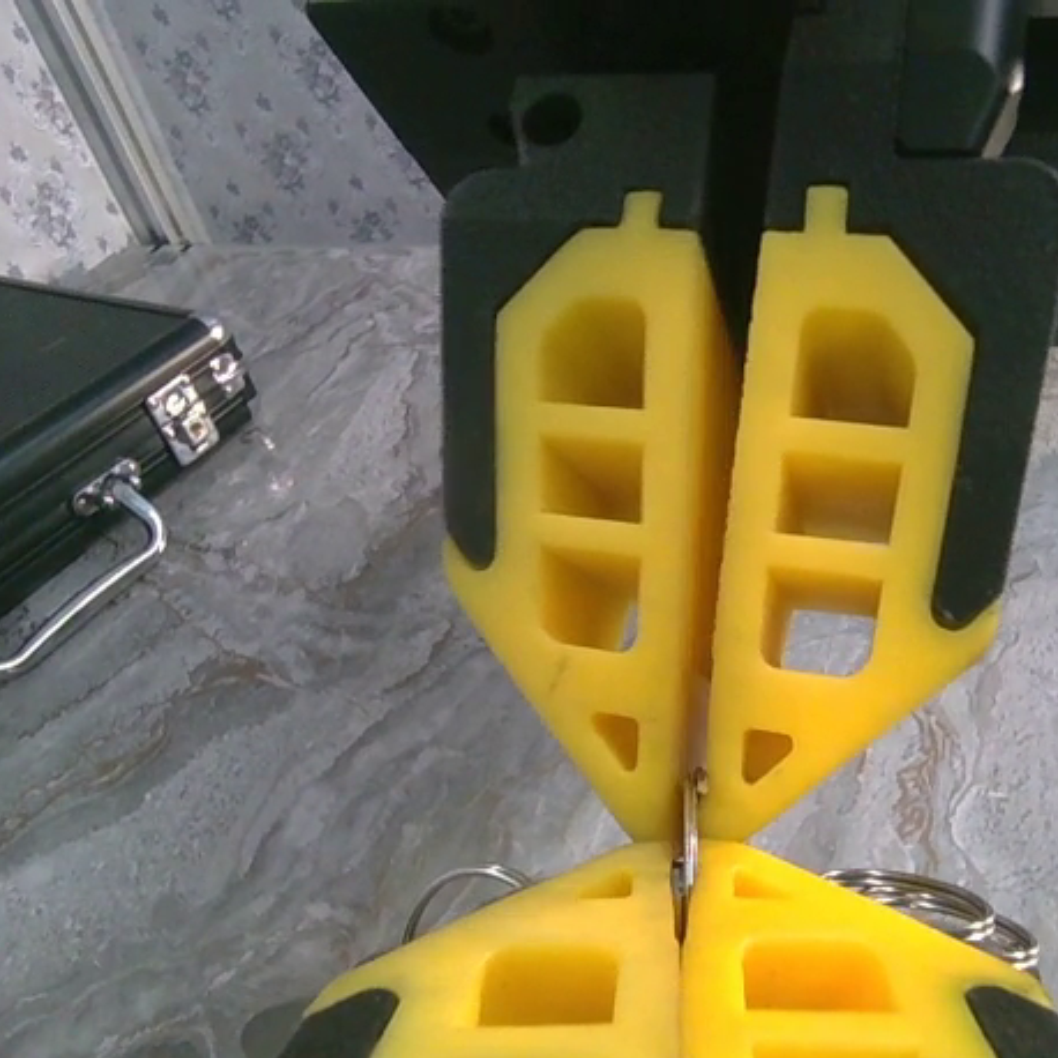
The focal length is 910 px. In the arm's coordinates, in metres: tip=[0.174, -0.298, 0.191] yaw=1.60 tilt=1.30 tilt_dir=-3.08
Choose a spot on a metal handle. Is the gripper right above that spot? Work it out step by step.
Metal handle: at (77, 611)
Spot straight below the gripper: (675, 896)
Error right in the image: about -0.277 m
Error up in the image: about 0.229 m
Image right, in the arm's axes = (cos(yaw), sin(yaw)) = (cos(1.60), sin(1.60)) = (-0.029, 1.000)
Image up, in the arm's axes = (-sin(yaw), cos(yaw)) = (-1.000, -0.029)
Move = error right * image right + error up * image up = -0.277 * (-0.029, 1.000) + 0.229 * (-1.000, -0.029) = (-0.221, -0.284) m
Target = tip + move = (0.174, -0.298) + (-0.221, -0.284) = (-0.047, -0.582) m
Length of the move = sqrt((-0.221)^2 + (-0.284)^2) = 0.360 m
Lined up (within 0.02 m)? 0.360 >= 0.02, so no
